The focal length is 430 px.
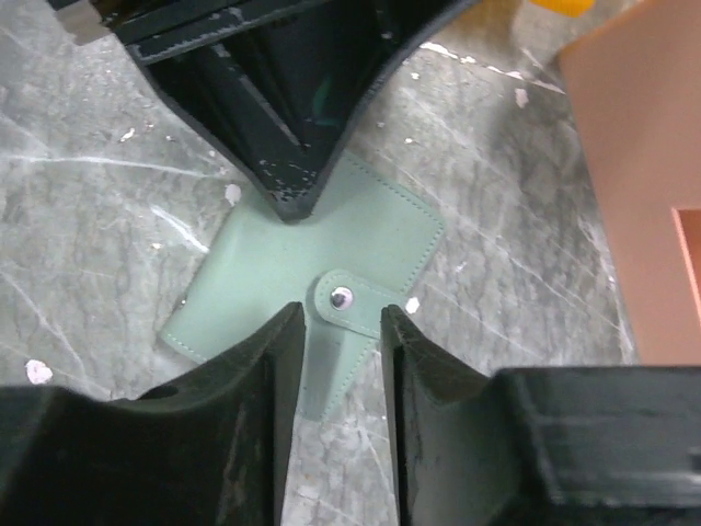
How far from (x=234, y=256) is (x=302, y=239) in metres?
0.028

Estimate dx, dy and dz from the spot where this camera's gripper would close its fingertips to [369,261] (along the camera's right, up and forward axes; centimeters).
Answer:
(0.8, 1.6, 3.3)

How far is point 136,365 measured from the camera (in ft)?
0.590

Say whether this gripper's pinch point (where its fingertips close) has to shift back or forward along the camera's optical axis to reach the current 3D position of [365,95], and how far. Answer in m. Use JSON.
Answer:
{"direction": "back", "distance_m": 0.039}

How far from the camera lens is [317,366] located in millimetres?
179

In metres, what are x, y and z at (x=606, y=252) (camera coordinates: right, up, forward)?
(0.129, 0.004, 0.222)

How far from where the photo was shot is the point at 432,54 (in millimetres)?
194

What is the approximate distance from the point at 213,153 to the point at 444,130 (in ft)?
0.339

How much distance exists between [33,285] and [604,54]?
25.4 centimetres

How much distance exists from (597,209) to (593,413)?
217 mm

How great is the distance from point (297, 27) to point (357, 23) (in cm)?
1.5

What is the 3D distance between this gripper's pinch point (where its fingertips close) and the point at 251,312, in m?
0.046

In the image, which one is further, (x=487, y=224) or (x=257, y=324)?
(x=487, y=224)

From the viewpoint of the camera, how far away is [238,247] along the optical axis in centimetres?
17.1

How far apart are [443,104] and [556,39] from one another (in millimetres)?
68

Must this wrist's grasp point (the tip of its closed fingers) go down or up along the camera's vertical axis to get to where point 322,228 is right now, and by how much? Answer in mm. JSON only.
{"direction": "up", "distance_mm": 30}

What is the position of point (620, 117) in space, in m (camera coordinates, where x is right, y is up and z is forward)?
(0.114, 0.062, 0.186)

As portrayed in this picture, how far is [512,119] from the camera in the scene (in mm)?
205

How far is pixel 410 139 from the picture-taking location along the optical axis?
0.642ft

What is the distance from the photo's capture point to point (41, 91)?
0.538 ft

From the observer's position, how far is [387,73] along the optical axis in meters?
0.103

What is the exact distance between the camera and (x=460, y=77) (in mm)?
198

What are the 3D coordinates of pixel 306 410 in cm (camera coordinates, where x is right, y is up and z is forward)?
(-2.4, -6.7, 19.2)

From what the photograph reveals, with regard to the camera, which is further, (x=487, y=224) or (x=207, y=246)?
(x=487, y=224)
